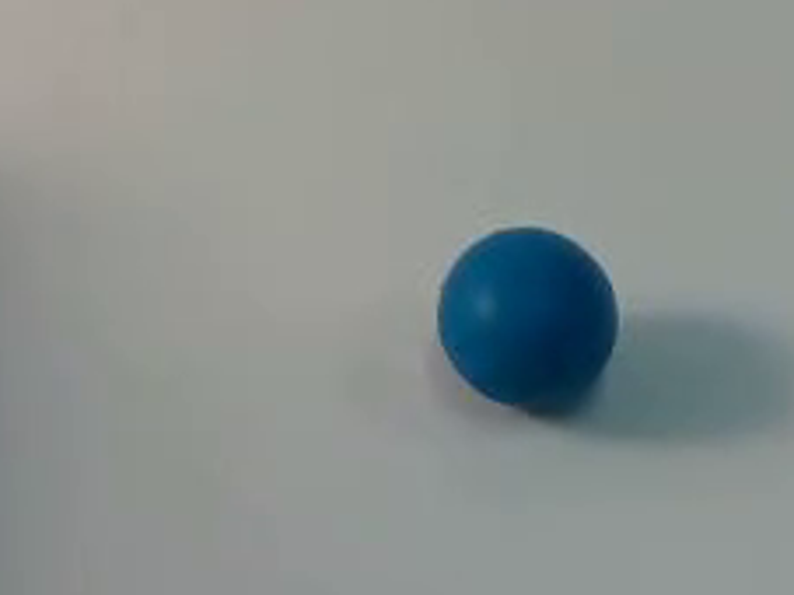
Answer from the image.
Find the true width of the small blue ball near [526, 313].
43 mm.

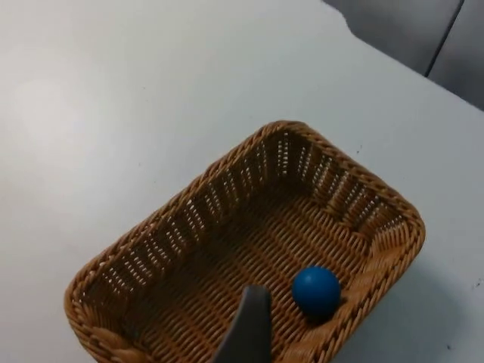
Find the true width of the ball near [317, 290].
44 mm.

